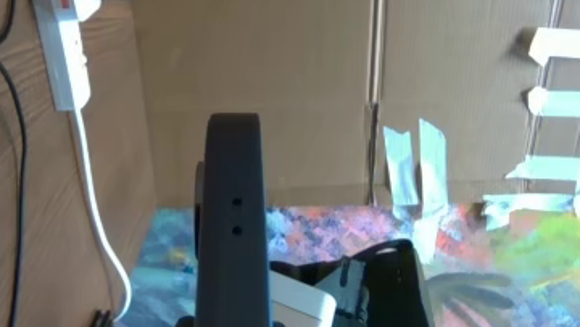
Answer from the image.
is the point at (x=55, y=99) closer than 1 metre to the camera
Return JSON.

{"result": true}

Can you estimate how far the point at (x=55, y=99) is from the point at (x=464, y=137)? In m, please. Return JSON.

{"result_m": 0.766}

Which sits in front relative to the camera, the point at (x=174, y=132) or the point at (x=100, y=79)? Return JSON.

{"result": "point at (x=100, y=79)"}

